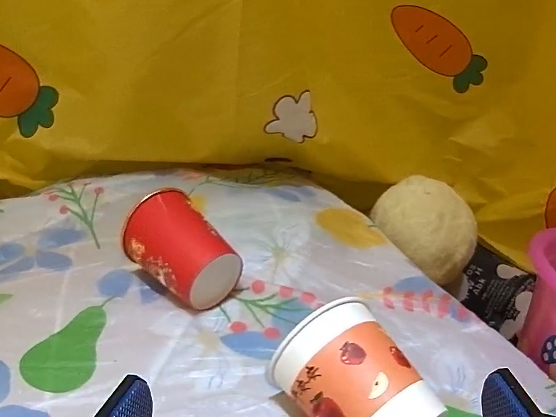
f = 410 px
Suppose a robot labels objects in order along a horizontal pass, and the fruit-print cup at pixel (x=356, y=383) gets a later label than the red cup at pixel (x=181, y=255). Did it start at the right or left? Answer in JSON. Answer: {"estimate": "left"}
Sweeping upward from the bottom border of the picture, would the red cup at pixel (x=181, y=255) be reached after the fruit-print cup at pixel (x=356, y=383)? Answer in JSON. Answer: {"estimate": "yes"}
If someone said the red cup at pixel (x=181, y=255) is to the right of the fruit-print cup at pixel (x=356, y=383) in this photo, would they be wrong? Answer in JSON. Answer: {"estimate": "yes"}
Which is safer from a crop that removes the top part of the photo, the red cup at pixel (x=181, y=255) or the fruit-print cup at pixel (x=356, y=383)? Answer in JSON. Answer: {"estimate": "the fruit-print cup"}
